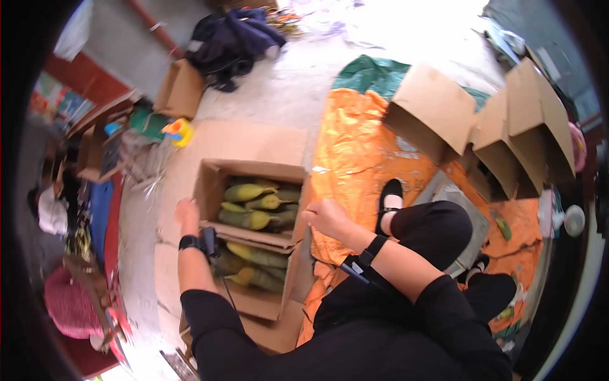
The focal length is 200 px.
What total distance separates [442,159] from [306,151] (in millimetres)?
636

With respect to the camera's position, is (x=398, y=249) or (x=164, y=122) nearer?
(x=398, y=249)

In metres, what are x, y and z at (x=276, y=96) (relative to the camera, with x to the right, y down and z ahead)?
(-0.183, -0.457, 0.864)

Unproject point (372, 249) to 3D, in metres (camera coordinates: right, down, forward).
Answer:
(0.101, 0.102, 0.318)

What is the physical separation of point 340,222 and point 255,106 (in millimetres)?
771

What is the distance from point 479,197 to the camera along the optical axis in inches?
28.61

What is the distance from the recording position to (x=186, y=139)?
2.813ft

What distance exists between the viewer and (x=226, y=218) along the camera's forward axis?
0.631m

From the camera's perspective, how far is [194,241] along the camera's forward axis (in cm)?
36.6

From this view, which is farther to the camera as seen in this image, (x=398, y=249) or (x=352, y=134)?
(x=352, y=134)

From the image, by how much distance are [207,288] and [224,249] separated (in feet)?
1.147

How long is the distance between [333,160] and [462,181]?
2.122 feet

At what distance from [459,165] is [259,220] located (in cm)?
91.6

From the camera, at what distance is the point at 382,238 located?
34.0 centimetres

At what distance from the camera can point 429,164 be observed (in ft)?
2.549

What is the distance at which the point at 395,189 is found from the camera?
28.60 inches

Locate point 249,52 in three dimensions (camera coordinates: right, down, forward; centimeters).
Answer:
(-34.1, -73.2, 80.8)

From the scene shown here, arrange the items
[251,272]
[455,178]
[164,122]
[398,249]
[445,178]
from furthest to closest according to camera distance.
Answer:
1. [164,122]
2. [455,178]
3. [445,178]
4. [251,272]
5. [398,249]

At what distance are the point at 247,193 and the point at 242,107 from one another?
52.8 cm

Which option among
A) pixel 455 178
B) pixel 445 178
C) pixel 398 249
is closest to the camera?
pixel 398 249

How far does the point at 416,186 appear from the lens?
2.492ft

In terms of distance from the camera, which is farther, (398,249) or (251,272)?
(251,272)

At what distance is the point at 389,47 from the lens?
89.7cm
